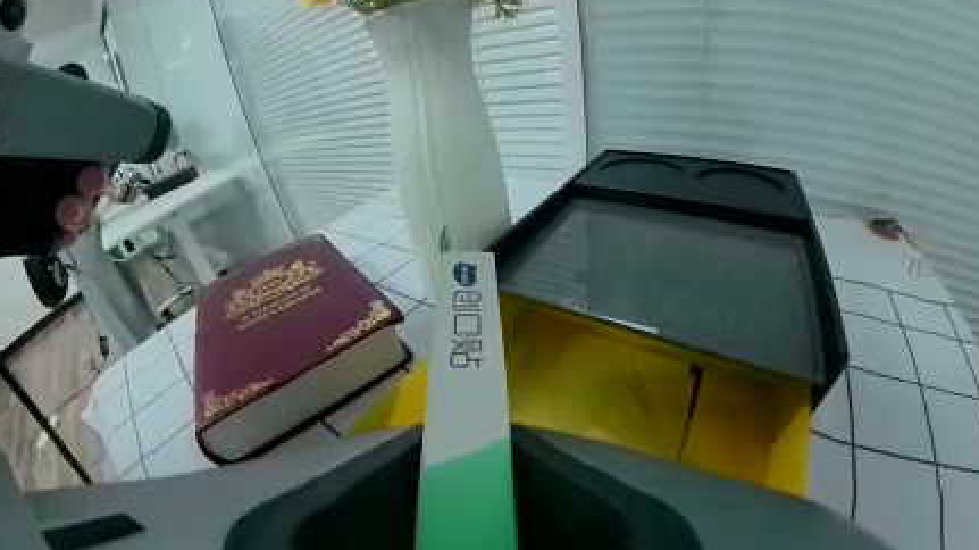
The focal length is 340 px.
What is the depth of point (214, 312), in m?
0.274
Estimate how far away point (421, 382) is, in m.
0.186
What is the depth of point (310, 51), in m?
0.710
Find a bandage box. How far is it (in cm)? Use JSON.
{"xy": [469, 407], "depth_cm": 9.7}
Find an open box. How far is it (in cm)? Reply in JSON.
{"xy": [643, 398], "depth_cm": 18.8}
